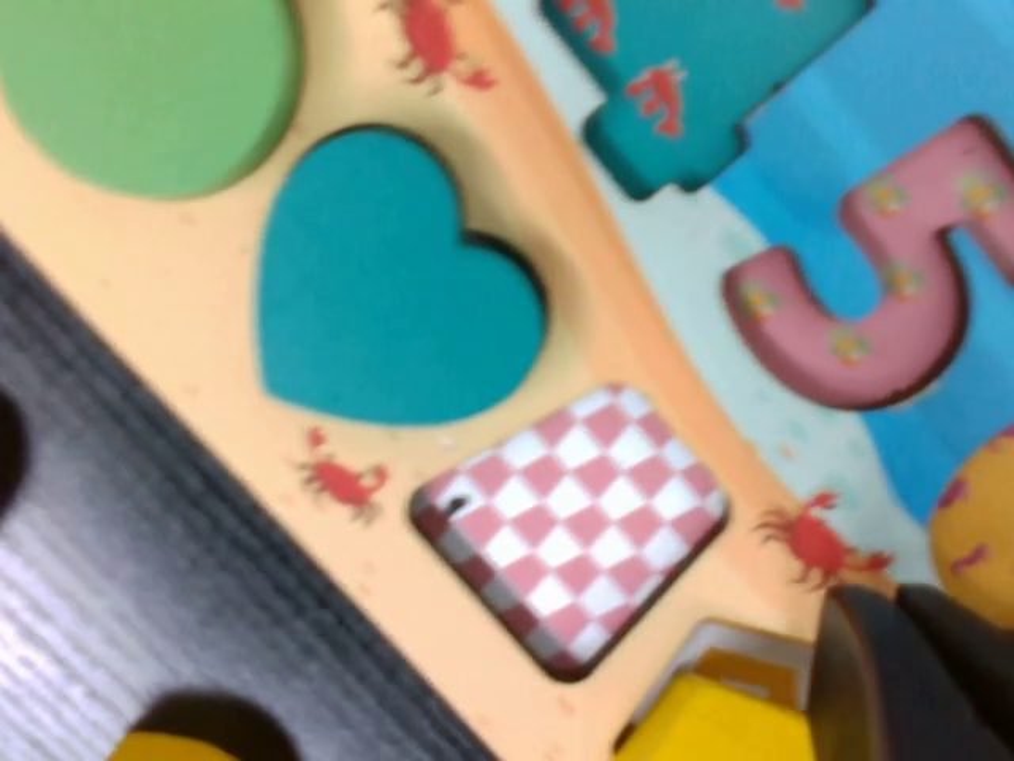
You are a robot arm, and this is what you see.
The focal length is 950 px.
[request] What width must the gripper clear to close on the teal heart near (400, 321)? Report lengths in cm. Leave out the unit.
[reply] 3.2
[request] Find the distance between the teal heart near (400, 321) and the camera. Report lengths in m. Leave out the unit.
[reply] 0.114
